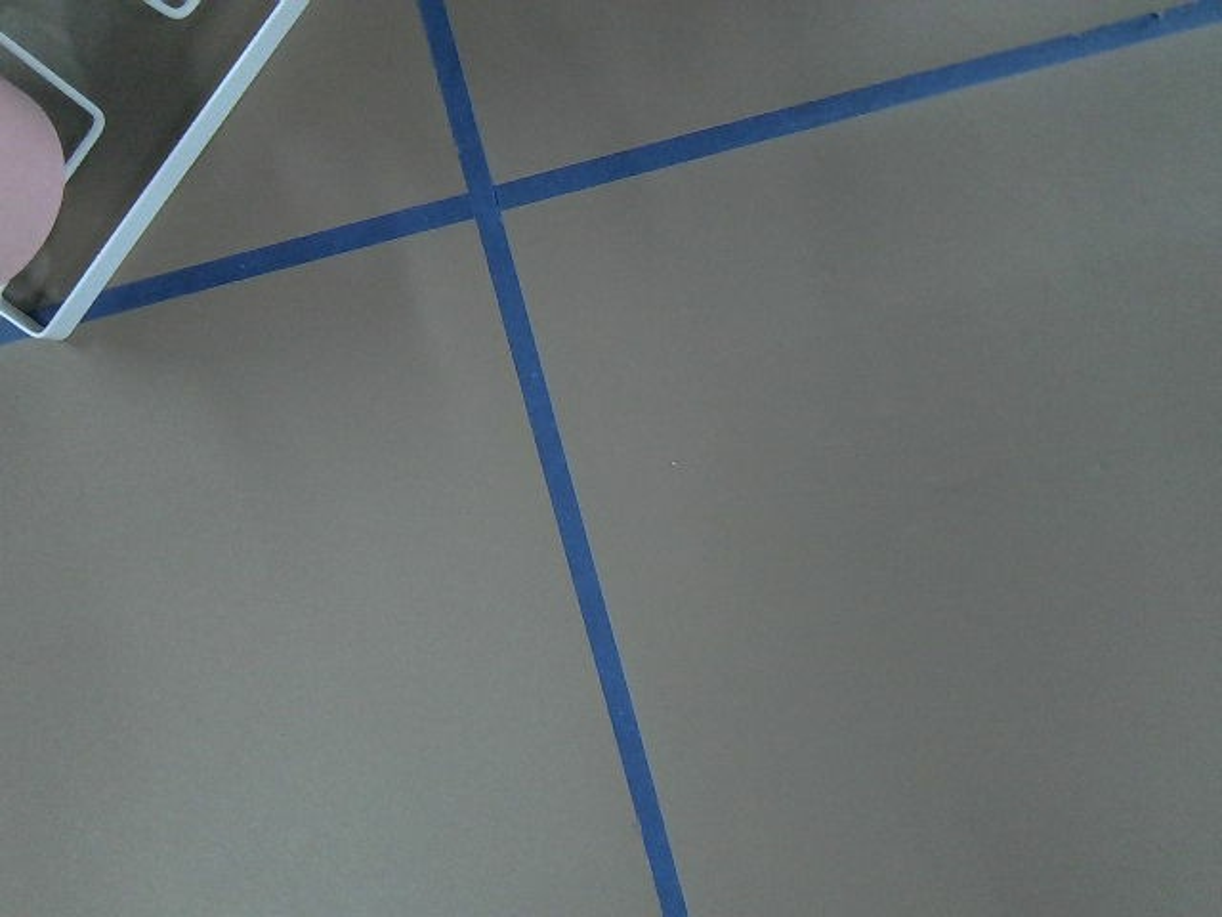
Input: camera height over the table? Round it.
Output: 34cm
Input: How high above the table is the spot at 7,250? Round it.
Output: 7cm
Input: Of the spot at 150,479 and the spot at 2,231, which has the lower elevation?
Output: the spot at 150,479
